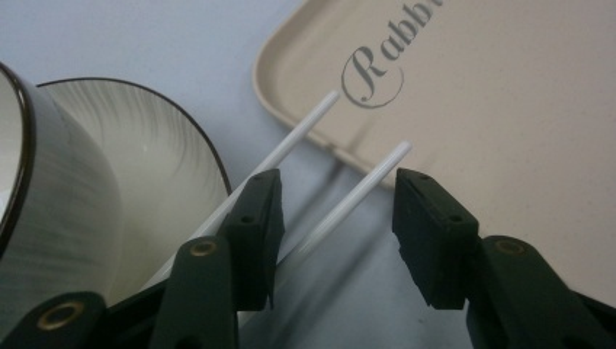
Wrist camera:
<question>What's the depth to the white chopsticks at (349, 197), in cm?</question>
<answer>Looks like 11 cm.</answer>
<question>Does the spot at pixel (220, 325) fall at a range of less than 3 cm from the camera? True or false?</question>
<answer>false</answer>
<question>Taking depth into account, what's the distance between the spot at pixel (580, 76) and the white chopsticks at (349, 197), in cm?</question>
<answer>About 12 cm, straight-line.</answer>
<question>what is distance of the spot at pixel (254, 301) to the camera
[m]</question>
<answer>Estimated at 0.07 m.</answer>
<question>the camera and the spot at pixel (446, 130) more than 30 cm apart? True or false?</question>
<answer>false</answer>
